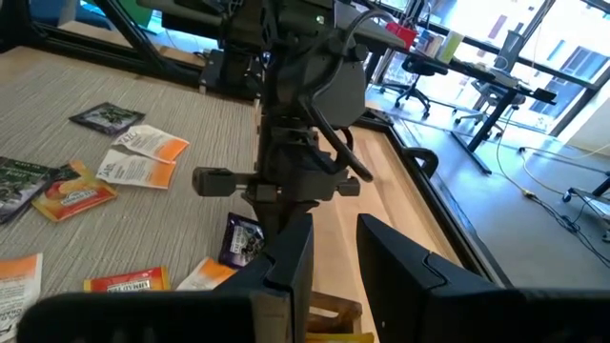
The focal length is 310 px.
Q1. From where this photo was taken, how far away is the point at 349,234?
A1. The camera is 0.42 meters from the point at 349,234.

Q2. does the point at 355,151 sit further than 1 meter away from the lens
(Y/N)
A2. N

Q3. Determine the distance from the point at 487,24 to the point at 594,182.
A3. Roughly 2.31 meters.

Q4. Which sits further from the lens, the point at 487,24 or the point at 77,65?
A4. The more distant is the point at 487,24.

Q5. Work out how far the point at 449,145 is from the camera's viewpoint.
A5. Close to 3.22 meters.

